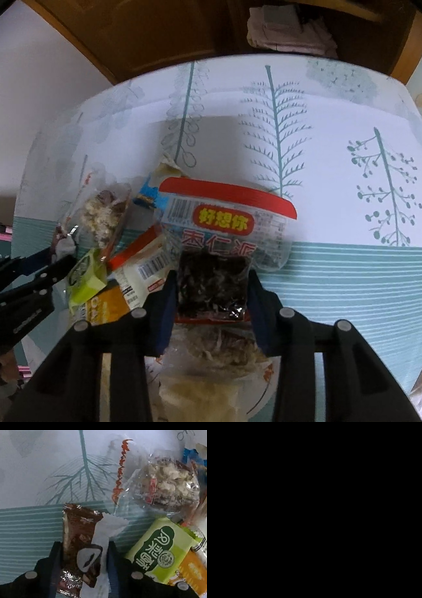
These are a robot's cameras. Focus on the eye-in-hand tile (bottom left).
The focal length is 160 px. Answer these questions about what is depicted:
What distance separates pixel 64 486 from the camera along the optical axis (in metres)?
0.123

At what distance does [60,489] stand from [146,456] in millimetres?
83

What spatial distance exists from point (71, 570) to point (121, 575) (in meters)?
0.043

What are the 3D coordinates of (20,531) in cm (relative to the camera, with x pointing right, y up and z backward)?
(-6.8, -1.6, -11.6)

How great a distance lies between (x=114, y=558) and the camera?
94 mm

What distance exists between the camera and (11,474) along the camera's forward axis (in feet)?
0.392

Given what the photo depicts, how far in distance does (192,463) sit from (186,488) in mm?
55

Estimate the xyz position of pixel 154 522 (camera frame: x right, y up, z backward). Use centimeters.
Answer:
(3.9, -0.7, -11.6)

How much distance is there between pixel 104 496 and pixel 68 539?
0.044 m

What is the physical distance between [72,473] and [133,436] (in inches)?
2.72

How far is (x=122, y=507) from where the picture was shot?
4.93 inches

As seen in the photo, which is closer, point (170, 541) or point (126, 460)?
point (170, 541)

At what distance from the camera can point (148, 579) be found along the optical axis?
0.074m

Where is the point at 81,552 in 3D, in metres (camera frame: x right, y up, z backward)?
(-0.015, -0.028, -0.107)

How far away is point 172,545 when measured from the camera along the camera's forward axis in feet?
0.345

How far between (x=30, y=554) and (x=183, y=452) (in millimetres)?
174

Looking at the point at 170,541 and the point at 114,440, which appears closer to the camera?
the point at 170,541

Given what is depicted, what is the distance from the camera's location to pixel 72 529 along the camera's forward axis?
0.361 feet

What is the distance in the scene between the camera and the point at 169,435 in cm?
13.8

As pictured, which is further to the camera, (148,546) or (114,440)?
(114,440)

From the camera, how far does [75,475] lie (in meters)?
0.125
